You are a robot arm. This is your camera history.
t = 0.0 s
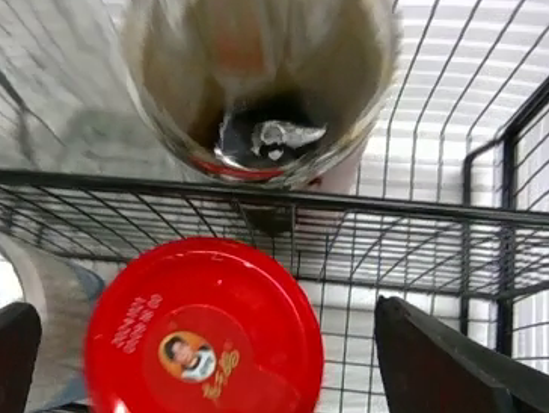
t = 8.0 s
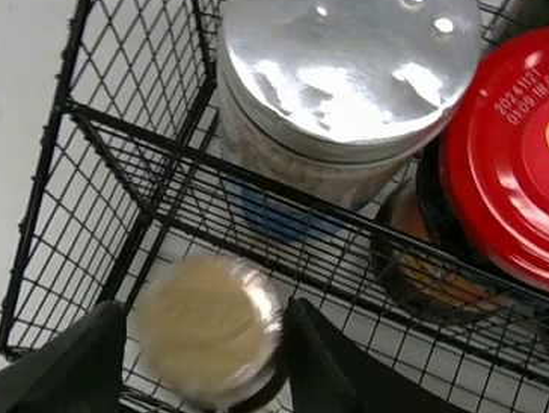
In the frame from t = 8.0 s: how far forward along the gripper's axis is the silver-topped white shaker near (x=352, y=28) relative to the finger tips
About 3.7cm, forward only.
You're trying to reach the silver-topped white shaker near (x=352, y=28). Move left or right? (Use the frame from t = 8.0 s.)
Going by the photo, right.
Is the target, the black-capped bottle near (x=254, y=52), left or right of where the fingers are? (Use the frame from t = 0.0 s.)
Right, as far as I can tell.
